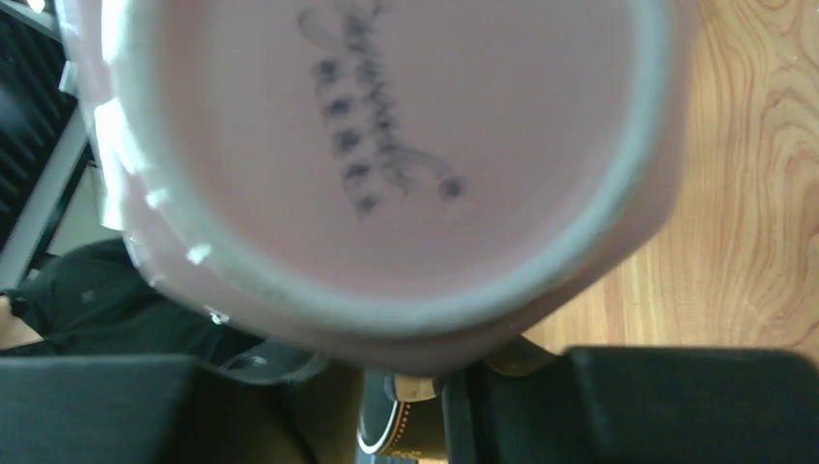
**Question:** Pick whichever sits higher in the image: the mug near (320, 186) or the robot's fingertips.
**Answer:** the mug near (320, 186)

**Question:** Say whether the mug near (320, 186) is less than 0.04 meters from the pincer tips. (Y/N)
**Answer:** N

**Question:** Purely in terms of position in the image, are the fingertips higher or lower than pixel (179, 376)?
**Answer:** higher

